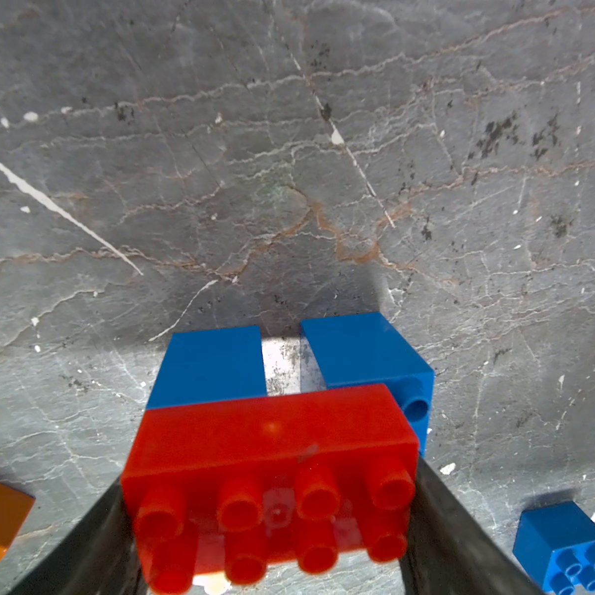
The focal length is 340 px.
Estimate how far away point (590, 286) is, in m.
0.137
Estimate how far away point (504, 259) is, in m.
0.128
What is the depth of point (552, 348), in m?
0.145
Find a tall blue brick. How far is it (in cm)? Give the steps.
Pixel: (360, 350)
Edges: (309, 320), (431, 403)
Span in pixels = sqrt((431 - 309)^2 + (403 - 320)^2) = 148 px
True span ≈ 4.7 cm
Distance from the camera = focal length * true span / span in pixels = 340 * 4.7 / 148 = 10.8 cm
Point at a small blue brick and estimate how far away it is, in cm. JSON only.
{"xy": [562, 556], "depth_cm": 16.2}
